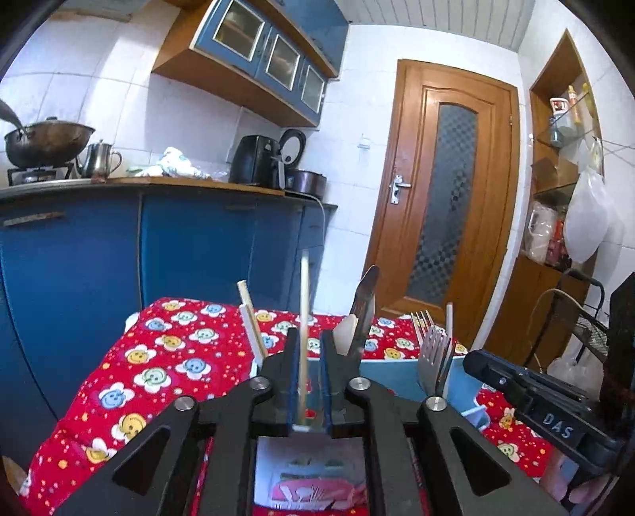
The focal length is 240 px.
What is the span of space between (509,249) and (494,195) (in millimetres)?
337

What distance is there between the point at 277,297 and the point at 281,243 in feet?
0.94

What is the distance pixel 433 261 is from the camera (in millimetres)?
1360

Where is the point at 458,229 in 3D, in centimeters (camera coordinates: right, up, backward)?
(86.9, 25.5, -126.0)

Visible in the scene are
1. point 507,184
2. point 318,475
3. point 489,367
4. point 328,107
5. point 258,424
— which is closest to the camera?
point 258,424

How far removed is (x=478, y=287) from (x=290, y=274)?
114.5 centimetres

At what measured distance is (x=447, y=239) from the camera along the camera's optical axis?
130.1cm

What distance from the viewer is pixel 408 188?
1.32m

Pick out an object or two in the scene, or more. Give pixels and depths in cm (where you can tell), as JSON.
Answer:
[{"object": "pale wooden chopstick", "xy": [304, 317]}, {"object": "blue counter", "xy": [158, 246], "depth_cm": 54.5}]

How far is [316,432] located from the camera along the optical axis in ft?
0.30

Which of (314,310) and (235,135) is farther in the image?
(314,310)

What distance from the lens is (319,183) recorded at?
1.41 m

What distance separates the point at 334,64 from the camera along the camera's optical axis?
1.23 m

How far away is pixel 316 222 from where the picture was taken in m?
1.38

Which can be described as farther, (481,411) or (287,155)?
(287,155)

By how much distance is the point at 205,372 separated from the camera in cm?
24.5

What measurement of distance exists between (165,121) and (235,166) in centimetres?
44.4

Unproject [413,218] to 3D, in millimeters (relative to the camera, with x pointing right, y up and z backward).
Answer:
(603, 319, -1352)
